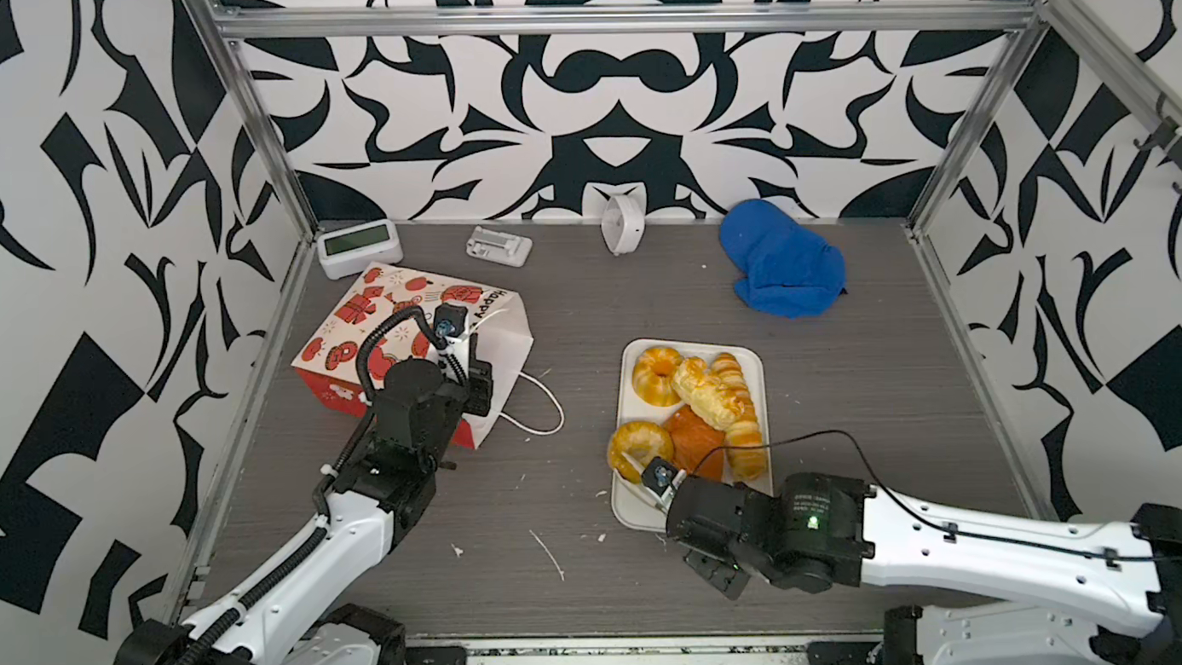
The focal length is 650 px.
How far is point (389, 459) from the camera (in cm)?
63.5
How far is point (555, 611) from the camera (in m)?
0.804
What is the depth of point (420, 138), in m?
1.127
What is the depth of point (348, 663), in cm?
60.0
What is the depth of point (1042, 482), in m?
0.944
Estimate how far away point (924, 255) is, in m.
1.242
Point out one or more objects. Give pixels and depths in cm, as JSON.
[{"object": "yellow fake bread bun", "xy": [657, 372], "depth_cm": 97.9}, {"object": "white digital clock", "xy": [348, 251], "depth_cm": 112.2}, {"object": "blue cap", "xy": [790, 270], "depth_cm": 114.1}]
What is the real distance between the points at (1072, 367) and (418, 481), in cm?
87.3
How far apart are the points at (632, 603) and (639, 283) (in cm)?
52.3
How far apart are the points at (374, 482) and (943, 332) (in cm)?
95.3
